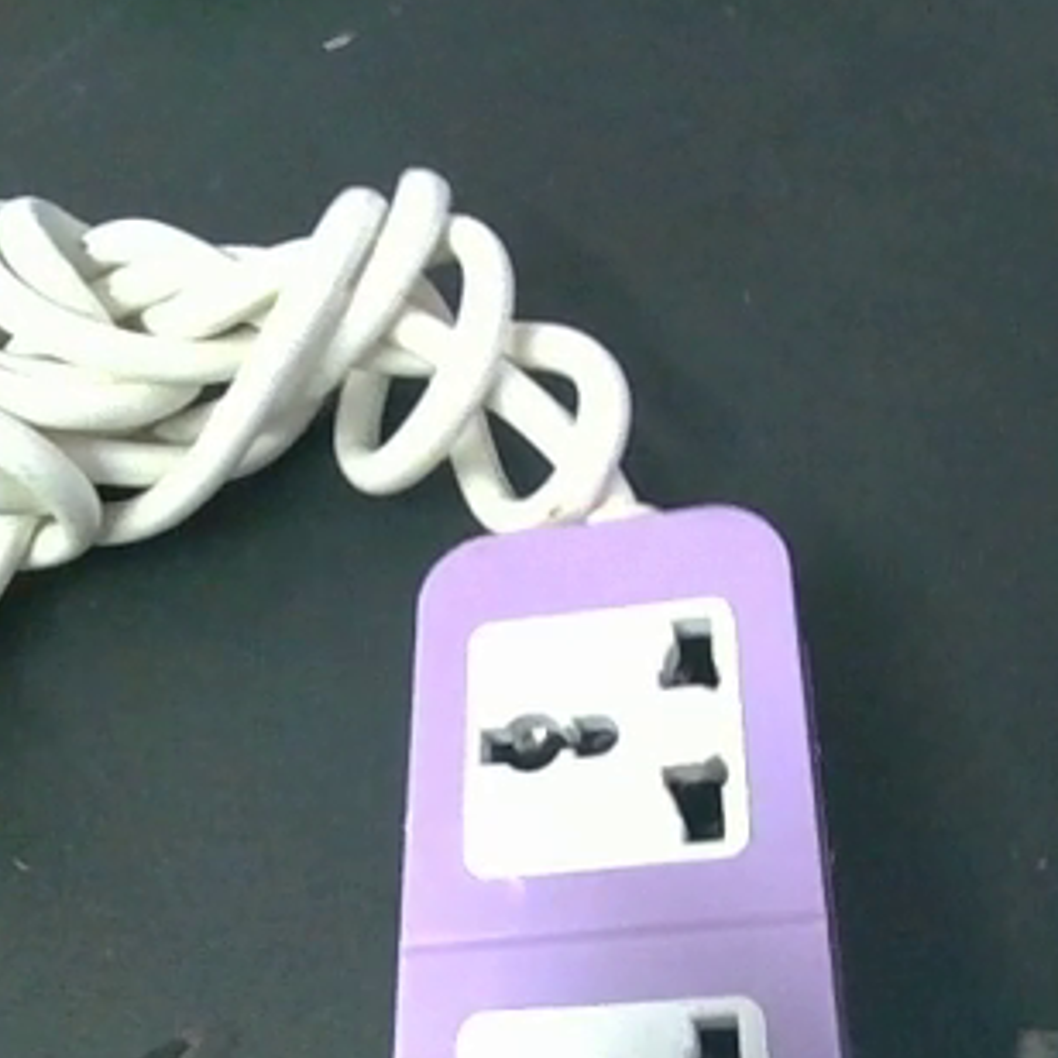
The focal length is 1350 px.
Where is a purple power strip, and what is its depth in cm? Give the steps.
Pixel: (719, 922)
Edges: (400, 985), (836, 985)
Span in pixels = 836 − 400 = 436 px
Real span ≈ 4.9 cm
Distance = focal length × real span / span in pixels = 1350 × 4.9 / 436 = 15.2 cm
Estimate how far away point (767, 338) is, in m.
0.225
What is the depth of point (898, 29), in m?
0.255
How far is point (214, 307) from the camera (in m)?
0.207
